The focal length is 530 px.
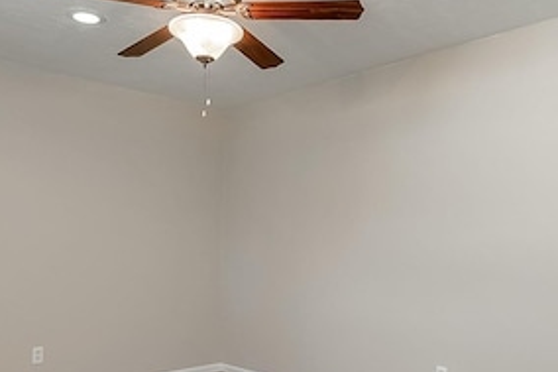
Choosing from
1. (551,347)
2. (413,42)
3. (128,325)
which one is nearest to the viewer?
(551,347)

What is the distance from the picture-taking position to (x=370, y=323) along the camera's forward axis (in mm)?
3932

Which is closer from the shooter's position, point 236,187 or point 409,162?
point 409,162

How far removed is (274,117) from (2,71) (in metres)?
2.19

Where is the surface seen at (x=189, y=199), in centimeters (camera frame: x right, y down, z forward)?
(-86, 16, 503)

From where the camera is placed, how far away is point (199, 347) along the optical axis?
4938 millimetres

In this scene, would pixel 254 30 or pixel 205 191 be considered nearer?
pixel 254 30

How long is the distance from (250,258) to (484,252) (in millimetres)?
2244

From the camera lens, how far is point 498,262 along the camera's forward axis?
130 inches

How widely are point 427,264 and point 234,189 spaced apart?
7.10 ft

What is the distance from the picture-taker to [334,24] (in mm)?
3265

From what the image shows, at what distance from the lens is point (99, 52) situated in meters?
3.77

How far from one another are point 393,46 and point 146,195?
2.44 metres

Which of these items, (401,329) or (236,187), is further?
(236,187)

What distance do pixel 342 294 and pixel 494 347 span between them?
1252 mm

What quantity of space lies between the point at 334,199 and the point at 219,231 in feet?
4.73

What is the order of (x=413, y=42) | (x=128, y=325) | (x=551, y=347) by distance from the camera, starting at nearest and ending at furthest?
(x=551, y=347) < (x=413, y=42) < (x=128, y=325)

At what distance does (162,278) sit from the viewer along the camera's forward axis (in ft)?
15.5

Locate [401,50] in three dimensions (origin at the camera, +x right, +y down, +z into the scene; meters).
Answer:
(0.84, -0.90, 3.72)

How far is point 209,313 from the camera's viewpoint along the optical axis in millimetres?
5049

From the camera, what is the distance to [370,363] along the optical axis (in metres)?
3.89

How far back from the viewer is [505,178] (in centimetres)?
333

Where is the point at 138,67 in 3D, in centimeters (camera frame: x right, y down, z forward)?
(-106, -86, 408)
